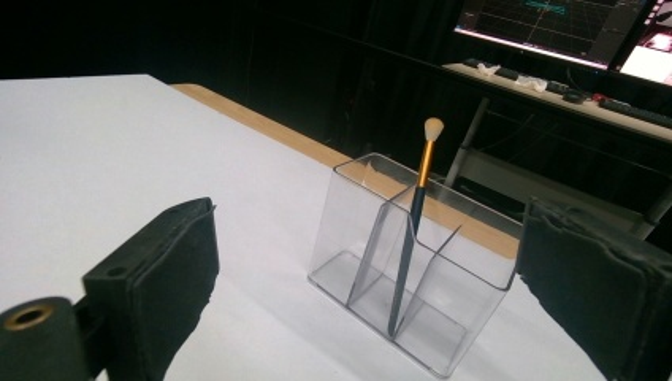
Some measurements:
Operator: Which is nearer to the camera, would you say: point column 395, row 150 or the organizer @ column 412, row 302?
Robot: The organizer @ column 412, row 302
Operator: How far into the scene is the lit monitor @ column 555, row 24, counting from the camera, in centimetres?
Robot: Approximately 133.9 centimetres
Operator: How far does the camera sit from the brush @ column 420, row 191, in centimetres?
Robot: Approximately 25.1 centimetres
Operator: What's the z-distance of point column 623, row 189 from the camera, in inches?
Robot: Approximately 61.9 inches
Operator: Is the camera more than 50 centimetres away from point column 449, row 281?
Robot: No
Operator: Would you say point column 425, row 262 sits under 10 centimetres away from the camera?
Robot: No
